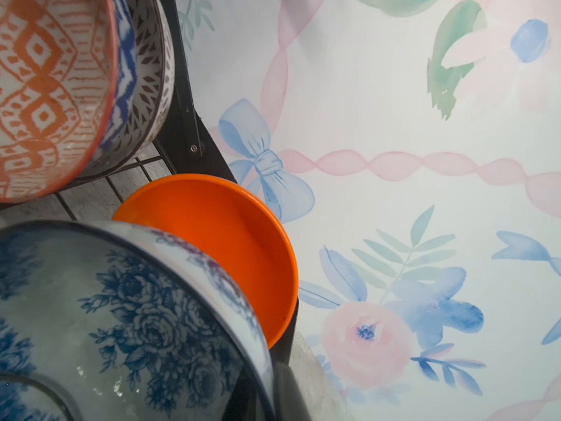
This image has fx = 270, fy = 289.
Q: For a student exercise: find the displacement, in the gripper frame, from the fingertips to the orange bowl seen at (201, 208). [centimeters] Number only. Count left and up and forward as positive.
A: (+4.1, +2.5, +8.3)
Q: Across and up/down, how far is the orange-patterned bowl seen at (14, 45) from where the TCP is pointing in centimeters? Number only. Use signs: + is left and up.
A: (+13.1, +10.2)
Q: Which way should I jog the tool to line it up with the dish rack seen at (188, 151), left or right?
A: left
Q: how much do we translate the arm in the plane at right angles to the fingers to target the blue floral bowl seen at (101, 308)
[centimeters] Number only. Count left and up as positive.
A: (+7.5, +0.4)
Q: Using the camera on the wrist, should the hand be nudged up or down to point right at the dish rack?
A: up
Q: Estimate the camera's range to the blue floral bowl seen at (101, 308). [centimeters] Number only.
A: 12.0
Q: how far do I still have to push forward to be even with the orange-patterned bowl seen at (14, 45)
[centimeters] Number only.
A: 9.9
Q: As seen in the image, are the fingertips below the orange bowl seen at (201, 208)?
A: yes
